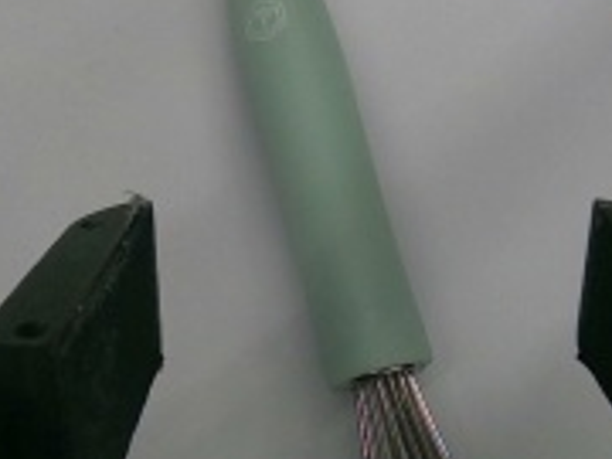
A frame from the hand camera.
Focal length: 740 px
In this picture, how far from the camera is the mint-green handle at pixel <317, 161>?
15.6 centimeters.
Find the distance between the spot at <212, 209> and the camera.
17.8 centimeters.
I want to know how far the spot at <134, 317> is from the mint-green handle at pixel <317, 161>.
7.4 centimeters.
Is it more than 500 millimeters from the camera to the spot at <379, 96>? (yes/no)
No.
